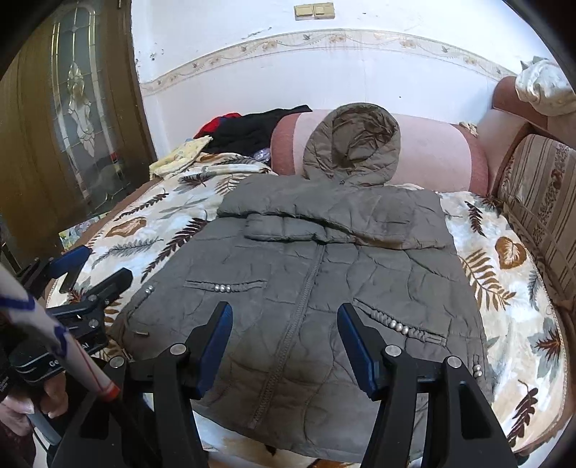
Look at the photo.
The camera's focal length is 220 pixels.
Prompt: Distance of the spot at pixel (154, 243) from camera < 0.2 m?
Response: No.

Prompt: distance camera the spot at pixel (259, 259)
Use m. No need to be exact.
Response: Close to 0.33 m.

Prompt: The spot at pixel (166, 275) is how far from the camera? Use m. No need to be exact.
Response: About 0.34 m.

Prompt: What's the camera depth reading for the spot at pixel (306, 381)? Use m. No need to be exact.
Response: Its depth is about 0.19 m.

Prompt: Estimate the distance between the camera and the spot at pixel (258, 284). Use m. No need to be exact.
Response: 0.29 m.

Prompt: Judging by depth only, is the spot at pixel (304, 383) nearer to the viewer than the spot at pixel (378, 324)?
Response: Yes.

